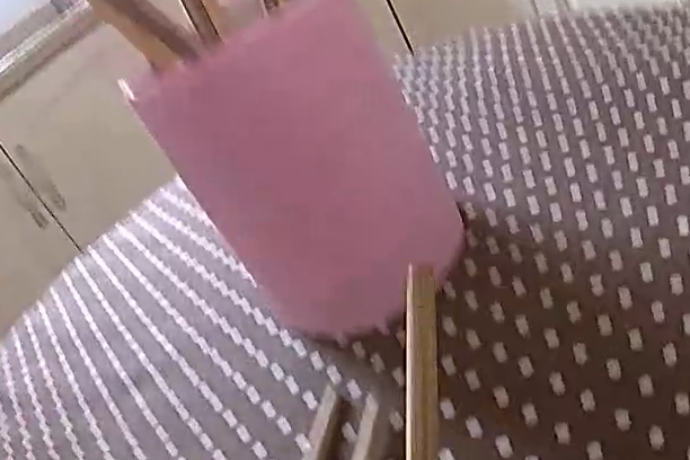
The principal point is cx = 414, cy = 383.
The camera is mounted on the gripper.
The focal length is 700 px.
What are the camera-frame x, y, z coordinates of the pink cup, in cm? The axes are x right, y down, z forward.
[-3.7, -5.4, 19.7]
